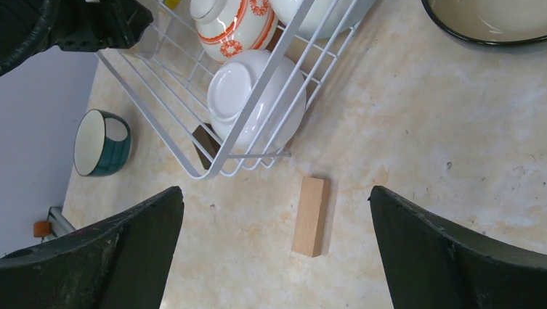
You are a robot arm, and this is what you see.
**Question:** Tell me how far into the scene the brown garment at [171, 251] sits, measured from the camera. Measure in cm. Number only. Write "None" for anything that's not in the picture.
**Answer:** None

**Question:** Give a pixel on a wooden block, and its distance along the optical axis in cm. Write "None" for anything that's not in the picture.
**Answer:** [310, 216], 30.4 centimetres

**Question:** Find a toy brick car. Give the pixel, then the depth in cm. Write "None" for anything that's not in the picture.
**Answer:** None

